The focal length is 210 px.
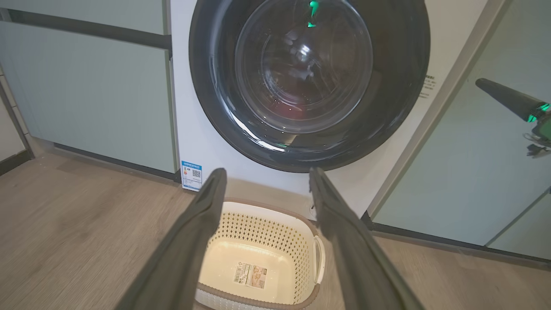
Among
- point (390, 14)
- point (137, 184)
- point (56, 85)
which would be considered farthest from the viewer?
point (137, 184)

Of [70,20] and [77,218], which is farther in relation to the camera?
[77,218]

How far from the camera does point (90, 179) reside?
75.9 cm

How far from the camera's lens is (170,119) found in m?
0.60

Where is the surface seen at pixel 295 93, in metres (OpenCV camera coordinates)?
(0.051, -0.137, 0.522)

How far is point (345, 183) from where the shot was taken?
61.2 cm

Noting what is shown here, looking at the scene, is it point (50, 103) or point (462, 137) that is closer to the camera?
point (462, 137)

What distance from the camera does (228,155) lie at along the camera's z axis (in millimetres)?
628

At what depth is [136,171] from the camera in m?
0.79

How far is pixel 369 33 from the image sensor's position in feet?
1.34

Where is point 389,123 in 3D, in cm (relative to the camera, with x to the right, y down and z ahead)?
(25.0, -5.5, 45.7)

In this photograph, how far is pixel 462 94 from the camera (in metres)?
0.44

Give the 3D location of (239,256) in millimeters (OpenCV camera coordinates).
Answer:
(-98, 304, 592)

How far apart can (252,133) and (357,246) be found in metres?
0.50

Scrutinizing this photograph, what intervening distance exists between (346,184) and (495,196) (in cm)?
42.4

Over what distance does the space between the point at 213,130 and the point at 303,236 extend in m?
0.38

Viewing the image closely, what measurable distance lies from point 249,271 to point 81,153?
74.0cm

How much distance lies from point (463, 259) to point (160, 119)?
3.703 feet

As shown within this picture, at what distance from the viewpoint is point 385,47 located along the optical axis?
0.41m

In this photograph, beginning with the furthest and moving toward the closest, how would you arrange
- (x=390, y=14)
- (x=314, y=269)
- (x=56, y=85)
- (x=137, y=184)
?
(x=137, y=184)
(x=56, y=85)
(x=314, y=269)
(x=390, y=14)

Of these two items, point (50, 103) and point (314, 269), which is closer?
point (314, 269)

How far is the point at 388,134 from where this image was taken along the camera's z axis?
1.532ft

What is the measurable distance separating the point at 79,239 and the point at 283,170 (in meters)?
0.61
